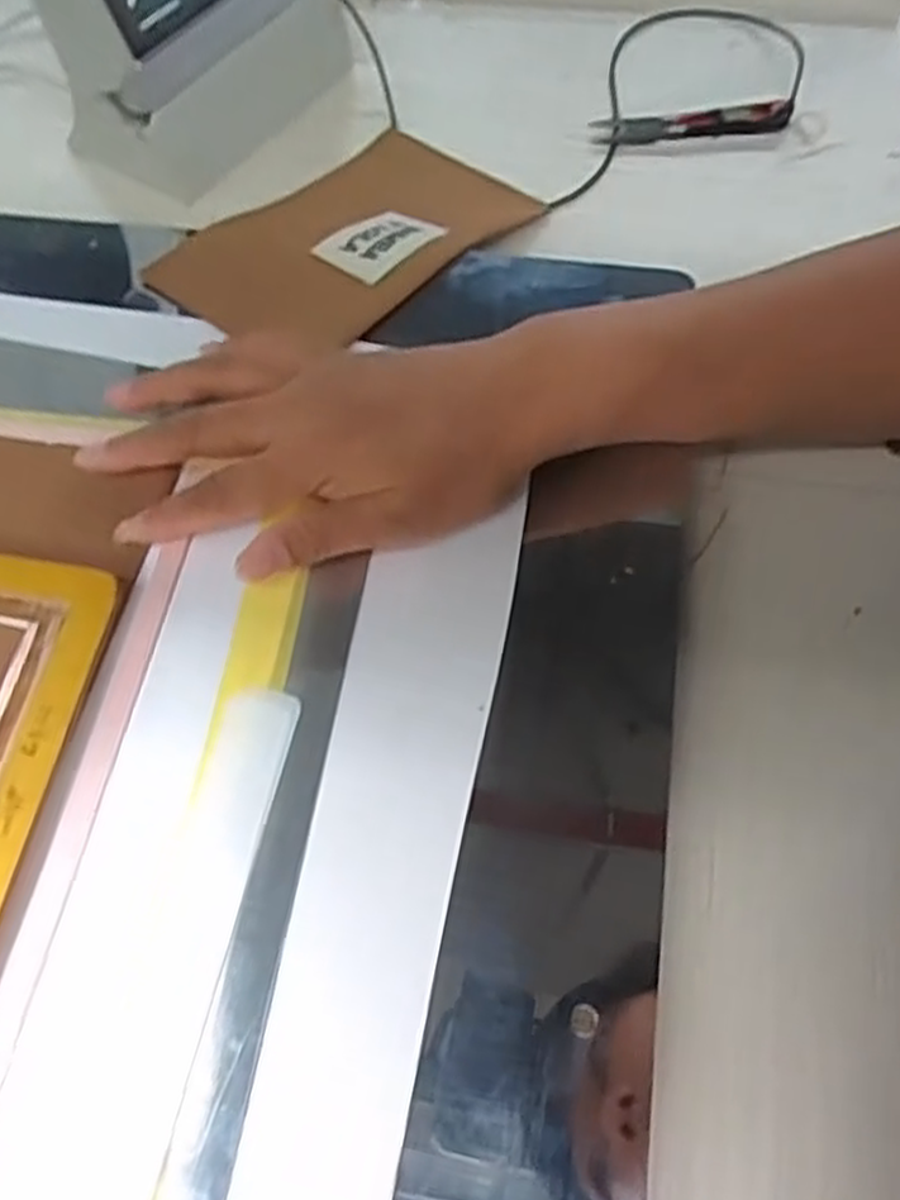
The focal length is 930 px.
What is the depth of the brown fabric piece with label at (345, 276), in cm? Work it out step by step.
Edge pixels: (144, 279), (543, 205)
Real size across the line of sight ≈ 19.9 cm
Apparent size = √((543 − 144)² + (279 − 205)²) = 406 px
Distance = focal length × real size / apparent size = 930 × 19.9 / 406 = 45.6 cm
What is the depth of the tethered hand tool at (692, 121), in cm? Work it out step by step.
Edge pixels: (593, 138), (792, 113)
Real size across the line of sight ≈ 11.0 cm
Apparent size = √((792 − 593)² + (138 − 113)²) = 201 px
Distance = focal length × real size / apparent size = 930 × 11.0 / 201 = 50.9 cm
